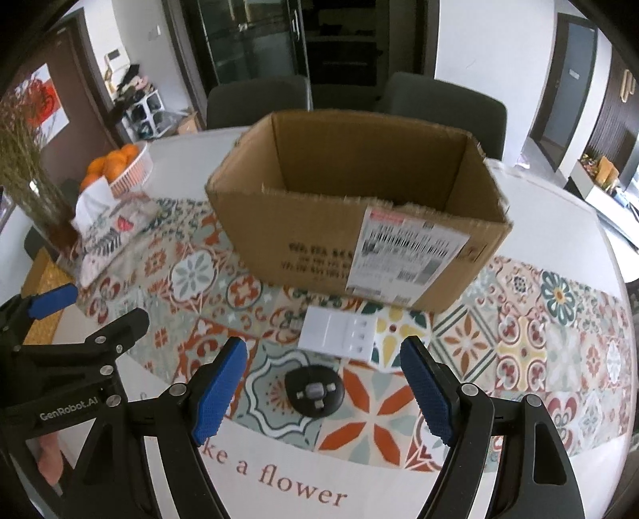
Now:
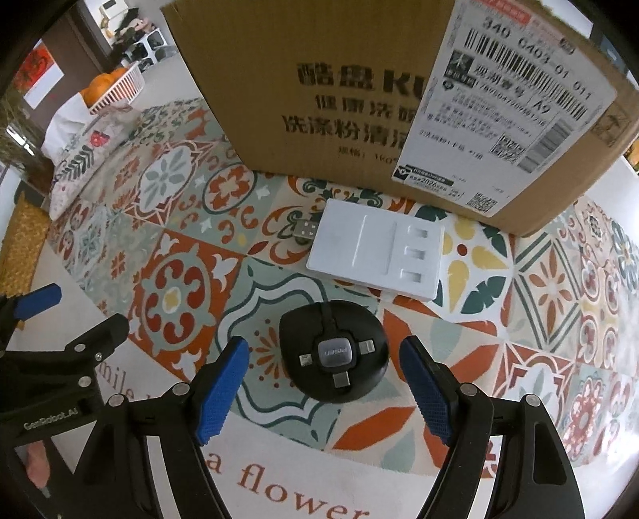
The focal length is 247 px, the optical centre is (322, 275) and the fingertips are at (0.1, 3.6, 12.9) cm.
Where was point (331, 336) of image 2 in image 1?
[312, 382]
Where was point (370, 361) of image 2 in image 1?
[334, 394]
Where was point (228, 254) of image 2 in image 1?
[249, 337]
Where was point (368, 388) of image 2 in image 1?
[335, 409]
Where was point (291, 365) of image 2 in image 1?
[292, 400]
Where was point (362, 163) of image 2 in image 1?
[327, 283]
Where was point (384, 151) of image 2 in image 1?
[338, 279]
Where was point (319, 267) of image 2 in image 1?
[305, 346]
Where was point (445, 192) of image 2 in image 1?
[377, 296]
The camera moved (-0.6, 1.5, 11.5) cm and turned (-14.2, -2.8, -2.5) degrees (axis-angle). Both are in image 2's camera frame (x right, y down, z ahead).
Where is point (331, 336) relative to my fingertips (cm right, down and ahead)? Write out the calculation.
In image 1: (312, 382)
Lens distortion: too large to triangulate
Estimated depth: about 11.6 cm
Right of the camera = (x - centre x) * depth / focal length = (331 - 322) * 11.6 / 247 = 0.4 cm
Down from the camera = (y - centre y) * depth / focal length = (336 - 275) * 11.6 / 247 = 2.9 cm
From the fingertips = (right, down, depth) - fingertips = (0.4, 2.9, 11.6) - (0.1, 3.6, 12.9) = (0.3, -0.7, -1.3) cm
Would the fingertips close on that exact spot? maybe
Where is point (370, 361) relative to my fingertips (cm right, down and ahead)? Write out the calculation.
In image 1: (334, 394)
Lens distortion: too large to triangulate
Estimated depth: about 11.2 cm
Right of the camera: about 2.3 cm
Down from the camera: about 4.1 cm
From the fingertips = (right, down, depth) - fingertips = (2.3, 4.1, 11.2) - (0.1, 3.6, 12.9) = (2.2, 0.5, -1.7) cm
Would the fingertips close on that exact spot? maybe
